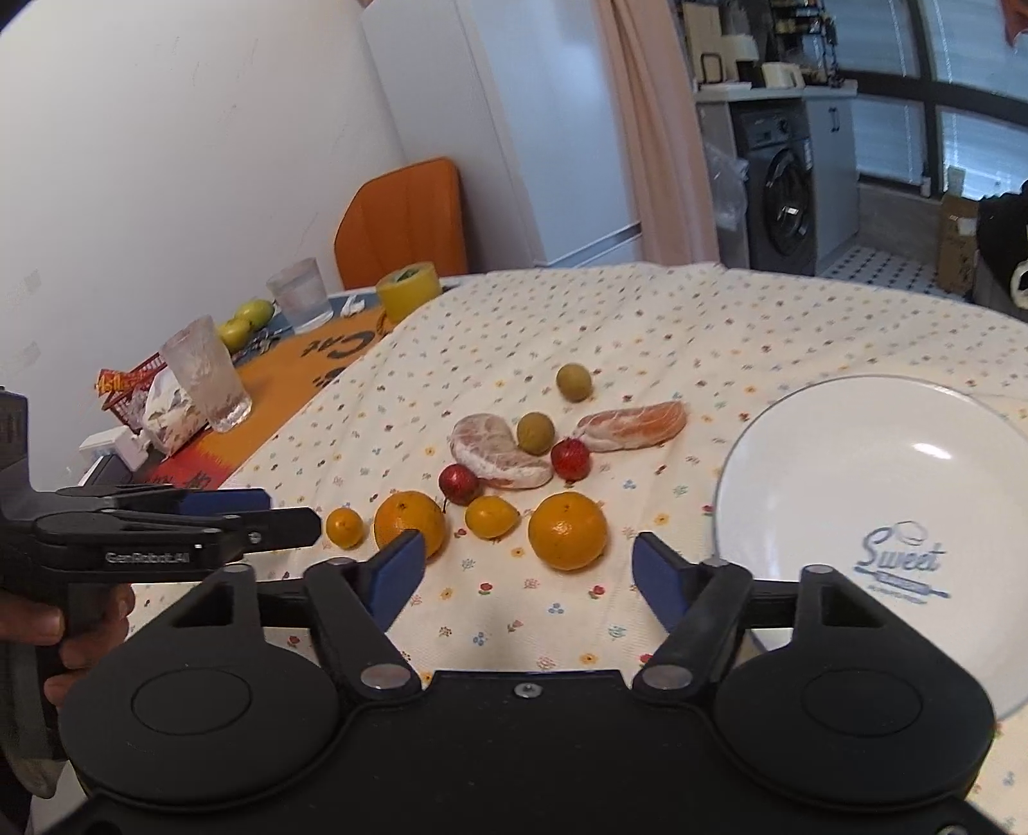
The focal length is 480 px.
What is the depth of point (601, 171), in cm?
102.2
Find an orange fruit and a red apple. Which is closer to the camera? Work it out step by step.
Orange fruit: pixel (569, 523), depth ≈ 22.5 cm
Red apple: pixel (569, 456), depth ≈ 28.1 cm
Comparison: 22.5 < 28.1
Closer: orange fruit
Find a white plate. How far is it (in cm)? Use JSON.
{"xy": [897, 476], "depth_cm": 20.3}
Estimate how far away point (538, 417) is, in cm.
31.1
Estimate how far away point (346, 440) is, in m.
0.363
